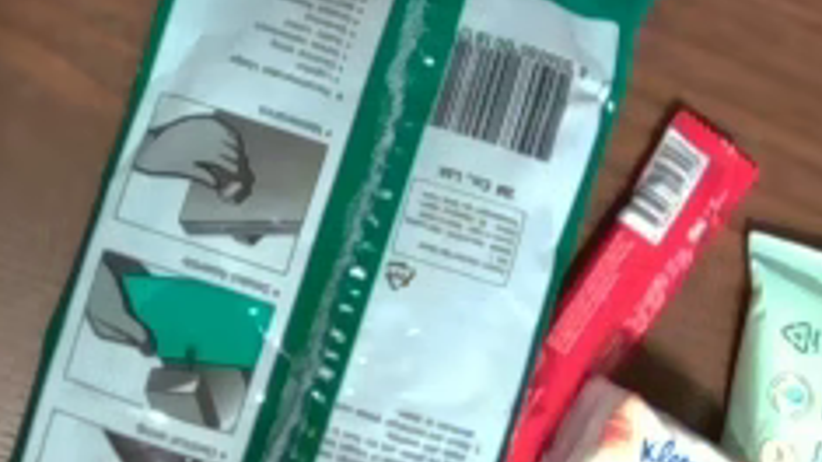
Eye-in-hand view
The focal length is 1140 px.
Operator: As the camera sees it, how much left or right, up or down, and forward or back does the green packet at (390, 50) need to travel to get to the barcode at (508, 89)?
Robot: right 34mm, then down 11mm, then forward 1mm
Operator: width of the barcode at (508, 89) less than 20mm?
Robot: no
